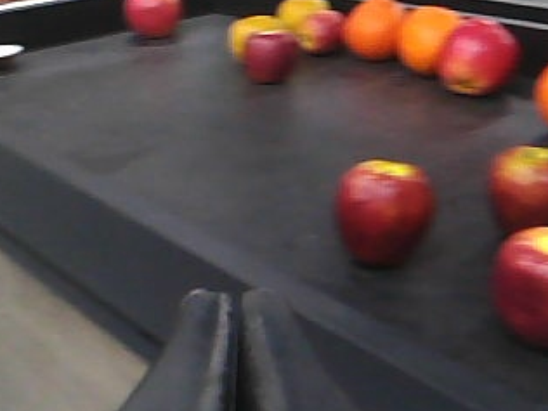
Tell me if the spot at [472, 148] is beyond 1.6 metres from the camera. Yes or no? no
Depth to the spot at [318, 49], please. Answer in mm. 1301 millimetres.
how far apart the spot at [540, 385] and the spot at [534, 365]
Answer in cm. It comes to 2.1 centimetres.
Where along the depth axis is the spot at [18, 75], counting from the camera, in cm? About 126.1 centimetres from the camera.
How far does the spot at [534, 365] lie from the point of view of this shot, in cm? Estimated at 58.1 centimetres.
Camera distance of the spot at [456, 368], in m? It's roughly 0.467 metres from the lens.
